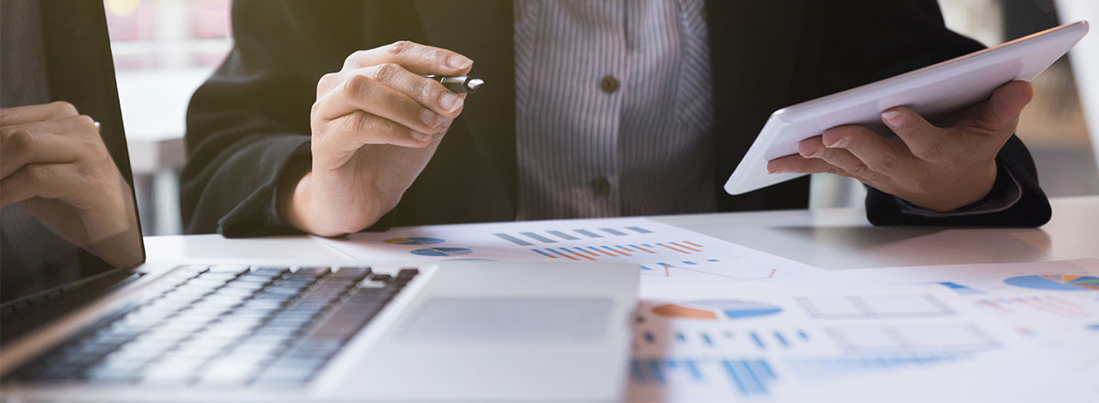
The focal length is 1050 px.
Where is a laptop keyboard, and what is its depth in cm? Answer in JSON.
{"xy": [224, 327], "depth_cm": 36.2}
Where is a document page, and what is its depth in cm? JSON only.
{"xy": [582, 245], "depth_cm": 59.4}
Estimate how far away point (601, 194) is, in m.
0.82
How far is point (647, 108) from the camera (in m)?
0.82
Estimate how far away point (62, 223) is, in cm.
42.7
